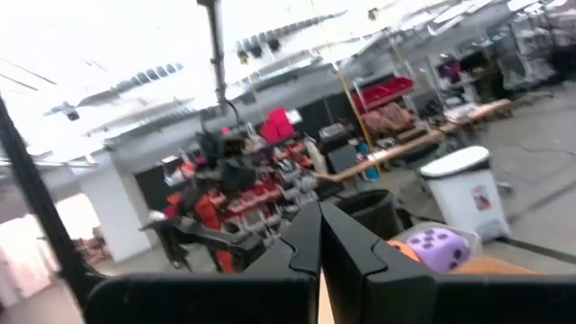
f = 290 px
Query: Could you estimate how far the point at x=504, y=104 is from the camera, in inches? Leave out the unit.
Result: 100.6
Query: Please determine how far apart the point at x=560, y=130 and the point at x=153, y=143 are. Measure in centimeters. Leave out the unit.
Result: 546.9
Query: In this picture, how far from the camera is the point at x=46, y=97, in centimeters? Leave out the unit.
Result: 339.1
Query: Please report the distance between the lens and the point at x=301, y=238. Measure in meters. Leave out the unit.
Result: 0.074
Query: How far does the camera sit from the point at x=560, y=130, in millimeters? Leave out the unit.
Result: 3352
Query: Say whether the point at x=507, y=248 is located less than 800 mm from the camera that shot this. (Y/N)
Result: N
